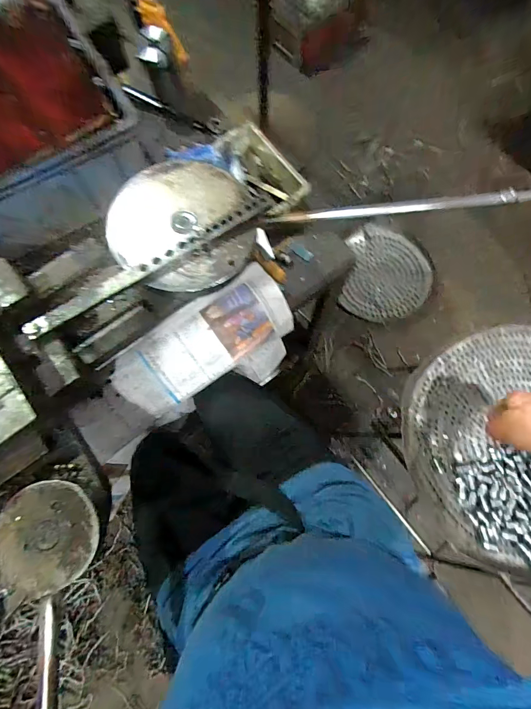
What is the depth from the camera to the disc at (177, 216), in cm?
46.7
